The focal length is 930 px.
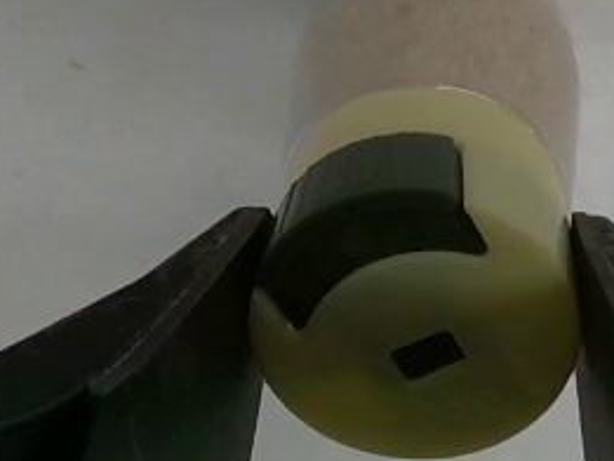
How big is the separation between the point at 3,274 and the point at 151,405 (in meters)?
0.251

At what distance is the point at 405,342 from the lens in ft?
0.415

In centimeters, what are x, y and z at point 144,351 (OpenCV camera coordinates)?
(-1.5, 1.1, 9.5)

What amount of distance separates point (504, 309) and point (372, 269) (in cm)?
1.8

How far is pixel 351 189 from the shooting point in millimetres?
121

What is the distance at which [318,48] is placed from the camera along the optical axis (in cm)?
22.3

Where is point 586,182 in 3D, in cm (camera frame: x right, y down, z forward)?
(9.1, -1.5, 29.2)

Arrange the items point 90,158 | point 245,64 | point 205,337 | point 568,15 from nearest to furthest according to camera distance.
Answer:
1. point 205,337
2. point 568,15
3. point 245,64
4. point 90,158

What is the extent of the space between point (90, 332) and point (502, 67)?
0.452 ft

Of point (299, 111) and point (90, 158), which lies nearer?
point (299, 111)

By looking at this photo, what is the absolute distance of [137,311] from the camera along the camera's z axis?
0.348 ft

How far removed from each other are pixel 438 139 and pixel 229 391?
0.043 m

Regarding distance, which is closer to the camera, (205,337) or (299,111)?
(205,337)

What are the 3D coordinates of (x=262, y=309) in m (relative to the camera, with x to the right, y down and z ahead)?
(-0.006, 0.010, 0.130)

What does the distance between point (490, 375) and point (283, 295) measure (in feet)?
0.100

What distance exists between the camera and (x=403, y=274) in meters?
0.121

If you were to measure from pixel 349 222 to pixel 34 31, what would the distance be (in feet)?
0.678

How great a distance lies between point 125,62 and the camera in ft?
0.973

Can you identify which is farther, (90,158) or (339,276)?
(90,158)

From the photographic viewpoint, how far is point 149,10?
0.289 metres

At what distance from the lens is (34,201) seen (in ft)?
1.053

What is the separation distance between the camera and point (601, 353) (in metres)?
0.116

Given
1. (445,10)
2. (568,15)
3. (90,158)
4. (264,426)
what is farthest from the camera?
(264,426)
